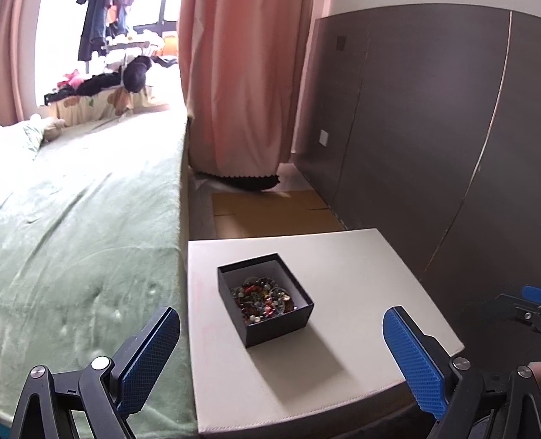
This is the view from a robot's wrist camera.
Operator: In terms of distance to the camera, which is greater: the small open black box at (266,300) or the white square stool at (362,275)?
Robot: white square stool
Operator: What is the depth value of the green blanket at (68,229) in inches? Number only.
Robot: 19.5
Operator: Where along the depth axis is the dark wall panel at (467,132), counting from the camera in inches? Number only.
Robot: 23.8
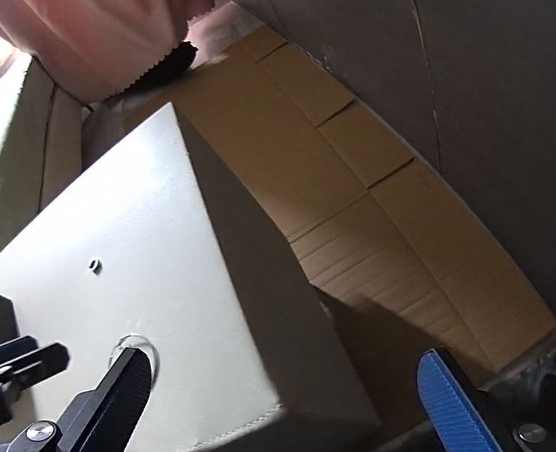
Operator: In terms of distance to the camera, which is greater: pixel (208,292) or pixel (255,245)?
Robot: pixel (255,245)
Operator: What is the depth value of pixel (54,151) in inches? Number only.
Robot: 41.4
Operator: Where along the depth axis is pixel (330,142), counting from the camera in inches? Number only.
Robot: 35.5
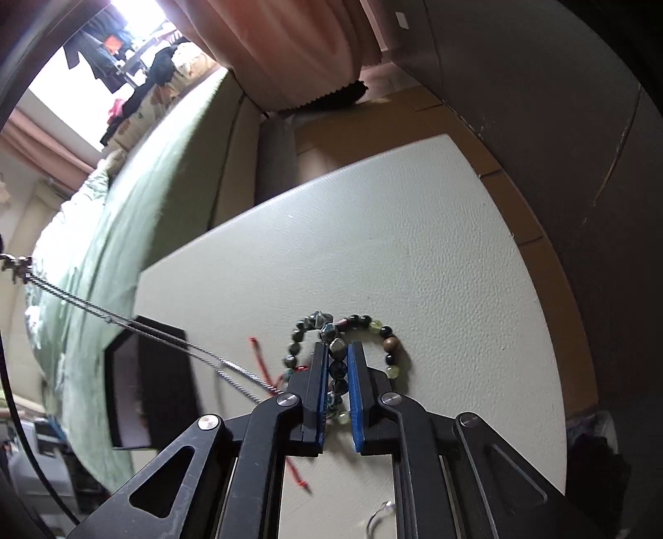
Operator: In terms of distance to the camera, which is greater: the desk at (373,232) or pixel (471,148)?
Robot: pixel (471,148)
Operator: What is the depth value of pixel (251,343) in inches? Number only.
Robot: 7.6
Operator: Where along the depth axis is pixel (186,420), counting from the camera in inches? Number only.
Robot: 6.7
